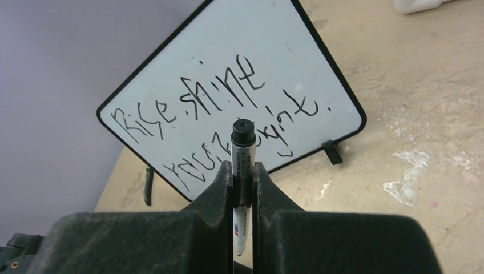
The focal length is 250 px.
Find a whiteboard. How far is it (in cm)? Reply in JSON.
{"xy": [242, 65], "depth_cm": 25.9}
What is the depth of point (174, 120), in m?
0.312
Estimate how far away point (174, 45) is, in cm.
25.6
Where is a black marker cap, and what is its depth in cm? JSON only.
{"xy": [242, 137], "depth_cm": 10.0}
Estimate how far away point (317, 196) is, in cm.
30.8
